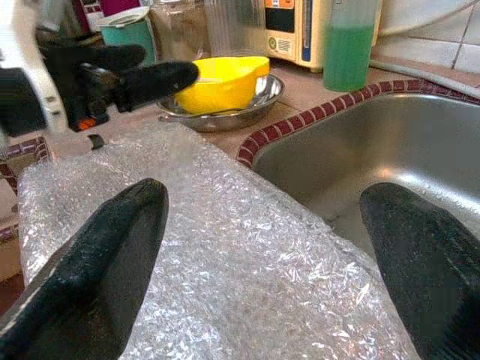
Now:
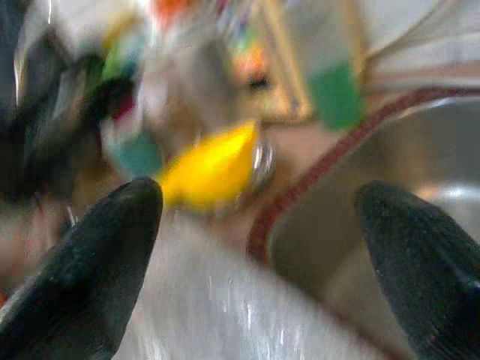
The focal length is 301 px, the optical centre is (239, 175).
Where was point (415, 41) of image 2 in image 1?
[428, 35]
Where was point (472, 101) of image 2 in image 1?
[453, 103]
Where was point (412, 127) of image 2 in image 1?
[397, 109]
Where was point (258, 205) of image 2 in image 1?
[251, 128]
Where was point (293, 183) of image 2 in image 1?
[286, 121]
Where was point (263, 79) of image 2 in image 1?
[285, 14]
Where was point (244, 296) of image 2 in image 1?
[240, 190]
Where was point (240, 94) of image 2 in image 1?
[255, 22]
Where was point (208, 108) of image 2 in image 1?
[219, 23]
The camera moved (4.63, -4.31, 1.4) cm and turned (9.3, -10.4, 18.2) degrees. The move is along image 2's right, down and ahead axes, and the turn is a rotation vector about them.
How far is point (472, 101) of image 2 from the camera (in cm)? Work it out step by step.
Same point in image 1: (453, 103)
Lens distortion: small
Corrected for the turn = (453, 103) rotated by (-9.3, 10.4, -18.2) degrees = (503, 67)
Disparity in y = 67 - 101 = -34 px
Pixels from centre = 67 - 175 = -108 px
Depth = (focal length × move down - pixels from centre × move ahead) / disparity = (301 × (-4.31) - (-108) × 1.4) / (-34) = (-1297.31 - (-151.2)) / (-34) = -1146.11 / (-34) = 33.7 cm
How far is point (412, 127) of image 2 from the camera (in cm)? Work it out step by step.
Same point in image 1: (397, 109)
Lens distortion: small
Corrected for the turn = (397, 109) rotated by (-9.3, 10.4, -18.2) degrees = (442, 96)
Disparity in y = 96 - 127 = -31 px
Pixels from centre = 96 - 175 = -79 px
Depth = (focal length × move down - pixels from centre × move ahead) / disparity = (301 × (-4.31) - (-79) × 1.4) / (-31) = (-1297.31 - (-110.6)) / (-31) = -1186.71 / (-31) = 38.3 cm
